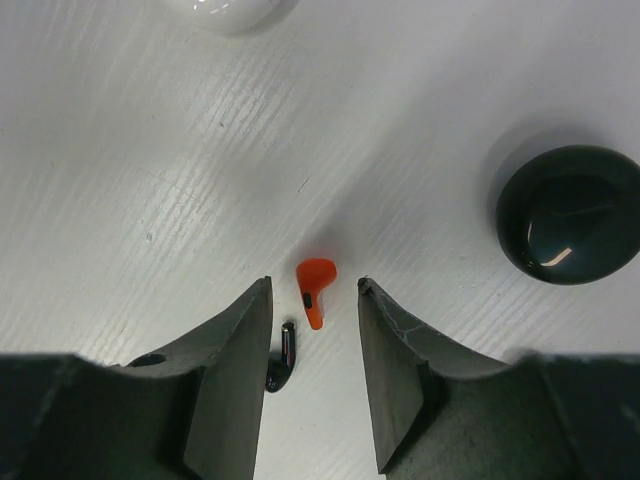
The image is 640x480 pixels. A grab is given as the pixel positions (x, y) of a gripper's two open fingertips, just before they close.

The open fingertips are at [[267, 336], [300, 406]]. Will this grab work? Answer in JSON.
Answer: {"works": false, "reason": "slips"}

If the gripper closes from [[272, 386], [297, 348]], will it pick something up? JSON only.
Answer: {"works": false, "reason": "slips"}

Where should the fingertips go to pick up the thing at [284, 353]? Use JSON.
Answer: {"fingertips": [[259, 360], [310, 375]]}

